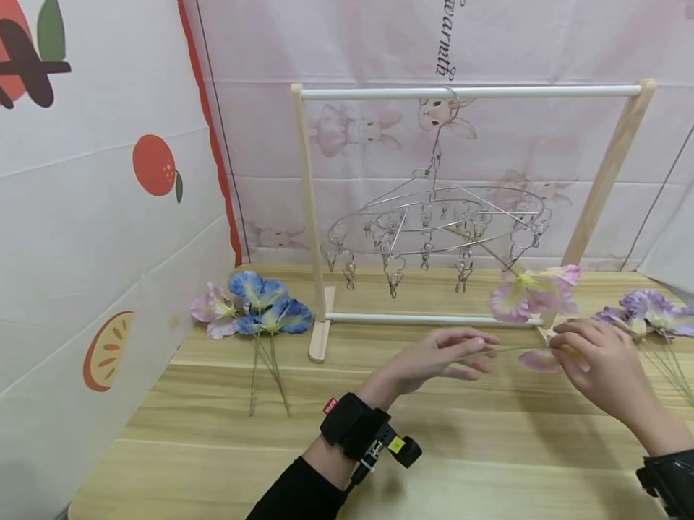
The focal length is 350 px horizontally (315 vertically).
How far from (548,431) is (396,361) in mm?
271

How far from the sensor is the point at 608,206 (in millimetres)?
750

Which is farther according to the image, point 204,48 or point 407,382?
point 204,48

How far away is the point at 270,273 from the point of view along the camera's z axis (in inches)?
35.75

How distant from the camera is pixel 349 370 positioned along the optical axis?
1.914 feet

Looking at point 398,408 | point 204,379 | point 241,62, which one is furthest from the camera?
point 241,62

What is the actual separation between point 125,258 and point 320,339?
13.47 inches

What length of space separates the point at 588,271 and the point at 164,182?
0.955 meters

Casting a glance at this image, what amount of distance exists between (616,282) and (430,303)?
459 millimetres

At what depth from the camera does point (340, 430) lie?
0.356 metres

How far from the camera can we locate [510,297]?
504 millimetres

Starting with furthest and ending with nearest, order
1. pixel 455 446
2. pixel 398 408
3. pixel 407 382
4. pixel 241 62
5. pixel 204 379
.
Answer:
pixel 241 62 > pixel 204 379 > pixel 398 408 > pixel 455 446 > pixel 407 382

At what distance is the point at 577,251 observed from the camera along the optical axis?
532 mm

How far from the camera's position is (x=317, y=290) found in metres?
0.631

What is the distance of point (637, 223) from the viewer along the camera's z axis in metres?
0.752

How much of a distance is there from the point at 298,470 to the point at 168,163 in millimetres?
525

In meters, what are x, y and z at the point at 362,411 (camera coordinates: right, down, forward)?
(0.017, 0.174, 0.360)

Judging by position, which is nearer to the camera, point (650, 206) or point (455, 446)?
point (455, 446)

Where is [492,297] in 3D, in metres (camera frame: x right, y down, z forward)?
(0.223, 0.064, 0.523)

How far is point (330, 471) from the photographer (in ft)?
1.143

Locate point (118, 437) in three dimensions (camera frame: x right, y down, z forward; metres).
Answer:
(-0.312, 0.271, 0.485)

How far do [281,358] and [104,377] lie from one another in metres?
0.248

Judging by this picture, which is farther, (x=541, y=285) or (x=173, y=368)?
(x=173, y=368)
